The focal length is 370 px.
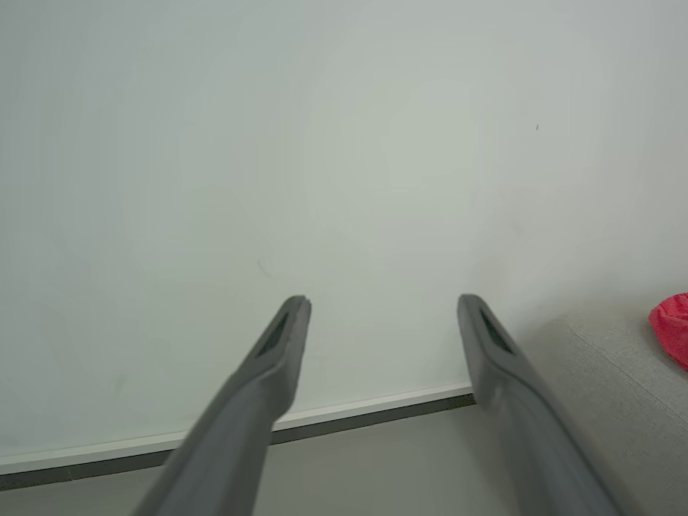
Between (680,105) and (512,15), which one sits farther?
(680,105)

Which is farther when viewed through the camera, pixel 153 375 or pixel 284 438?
pixel 284 438

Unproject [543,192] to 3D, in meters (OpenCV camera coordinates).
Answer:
(0.337, -0.112, 0.596)

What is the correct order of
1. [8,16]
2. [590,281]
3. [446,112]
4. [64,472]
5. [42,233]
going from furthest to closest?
[590,281], [64,472], [446,112], [42,233], [8,16]

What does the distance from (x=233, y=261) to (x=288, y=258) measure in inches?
2.80

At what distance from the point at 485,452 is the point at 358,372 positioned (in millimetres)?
288

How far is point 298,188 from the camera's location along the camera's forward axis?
46.8 centimetres

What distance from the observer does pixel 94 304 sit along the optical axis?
46.2 cm

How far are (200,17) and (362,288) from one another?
0.394 metres

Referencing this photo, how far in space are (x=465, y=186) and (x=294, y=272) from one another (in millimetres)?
286

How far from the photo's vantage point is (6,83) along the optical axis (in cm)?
34.1

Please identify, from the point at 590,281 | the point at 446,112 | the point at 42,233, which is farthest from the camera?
the point at 590,281

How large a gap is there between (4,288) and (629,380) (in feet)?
2.523

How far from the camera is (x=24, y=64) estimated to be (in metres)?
0.339

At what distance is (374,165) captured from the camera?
48.4 cm

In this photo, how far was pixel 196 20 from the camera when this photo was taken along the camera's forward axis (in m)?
0.360

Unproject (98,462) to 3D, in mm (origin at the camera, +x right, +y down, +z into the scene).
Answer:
(-370, 309, 567)

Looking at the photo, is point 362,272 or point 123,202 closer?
point 123,202

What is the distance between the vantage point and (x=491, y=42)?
452 mm

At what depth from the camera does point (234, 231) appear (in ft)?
1.546

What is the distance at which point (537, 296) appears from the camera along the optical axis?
0.717 metres

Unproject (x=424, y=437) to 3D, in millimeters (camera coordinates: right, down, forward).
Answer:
(152, 344, 694)

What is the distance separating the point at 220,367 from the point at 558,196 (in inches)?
24.53
